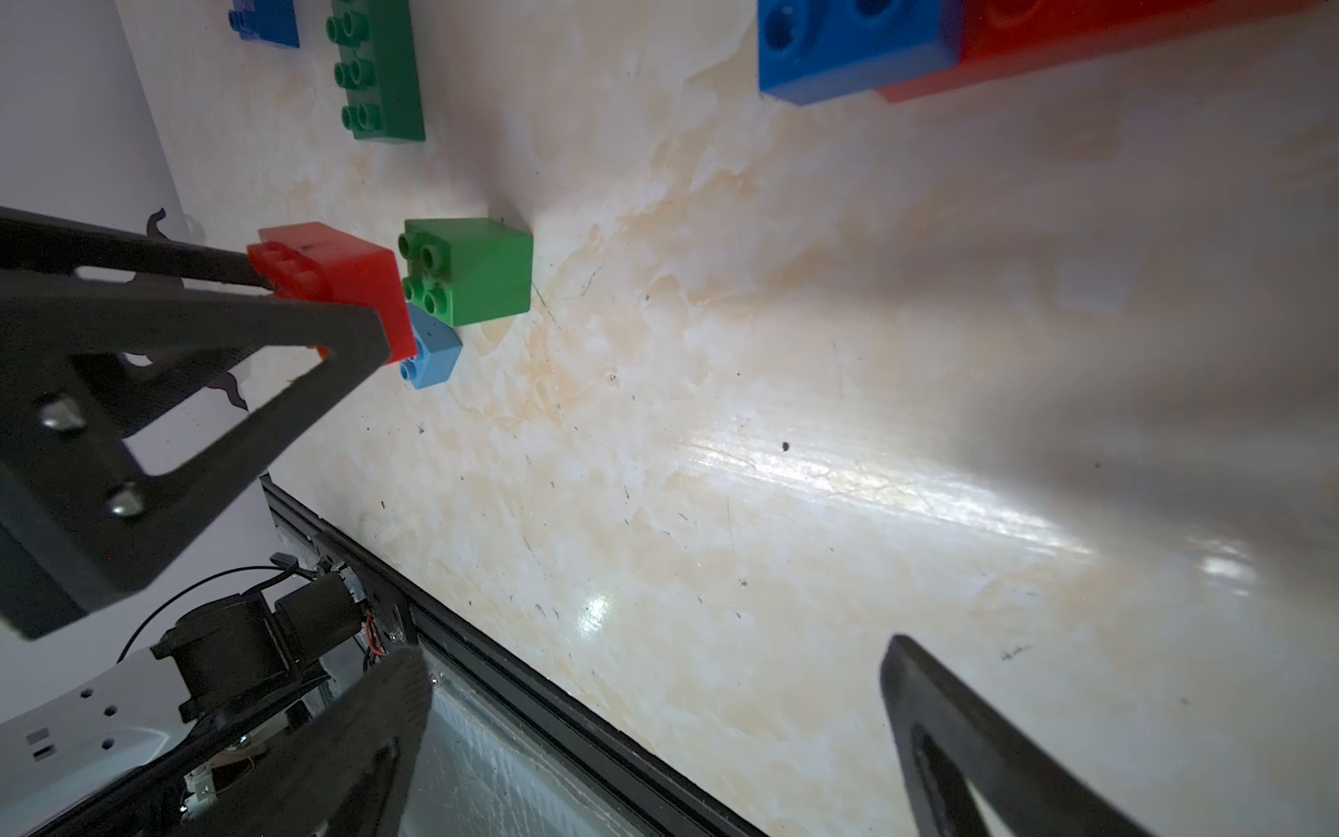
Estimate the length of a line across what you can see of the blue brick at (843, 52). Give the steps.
Real span ≈ 3.5 cm
Edges: (759, 52), (960, 52)
Apparent span = 960 - 759 = 201 px
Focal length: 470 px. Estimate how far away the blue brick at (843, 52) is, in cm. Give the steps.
Distance from the camera = focal length × real span / apparent span = 470 × 3.5 / 201 = 8.2 cm
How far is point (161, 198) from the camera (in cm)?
53.8
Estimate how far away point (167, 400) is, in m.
0.167
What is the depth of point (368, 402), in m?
0.352
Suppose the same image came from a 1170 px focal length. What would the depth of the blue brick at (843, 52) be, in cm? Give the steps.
Distance from the camera = focal length × real span / apparent span = 1170 × 3.5 / 201 = 20.4 cm
